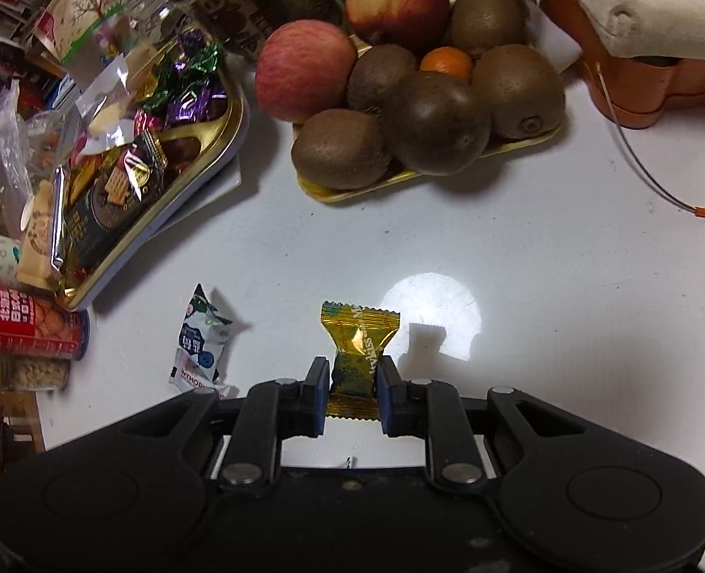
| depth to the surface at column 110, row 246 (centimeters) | 28 |
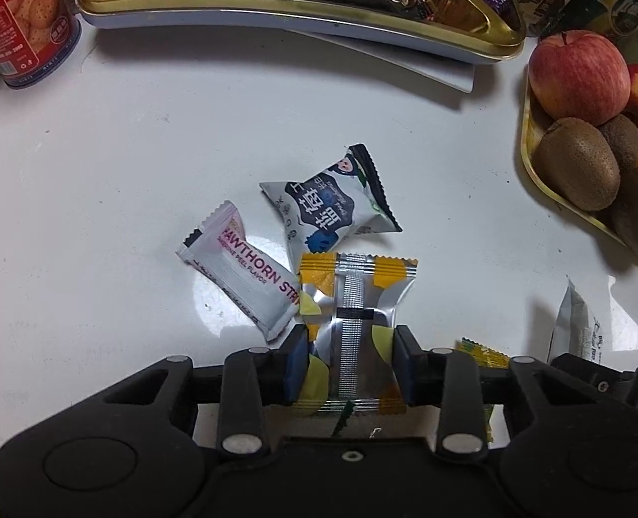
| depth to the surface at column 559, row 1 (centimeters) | 21 |
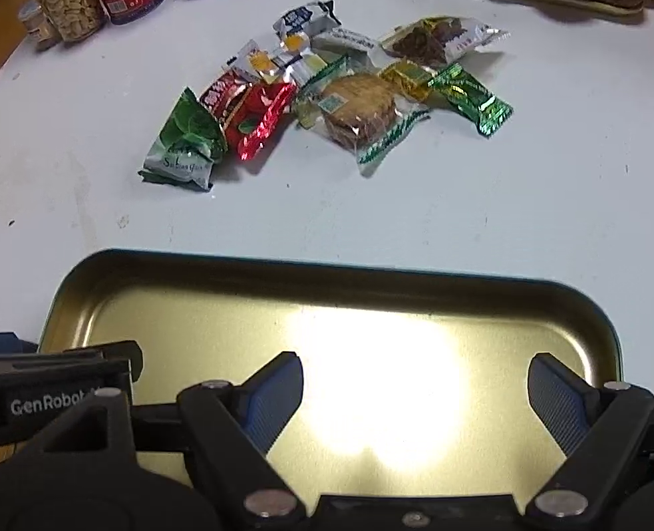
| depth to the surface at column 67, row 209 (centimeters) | 36 |
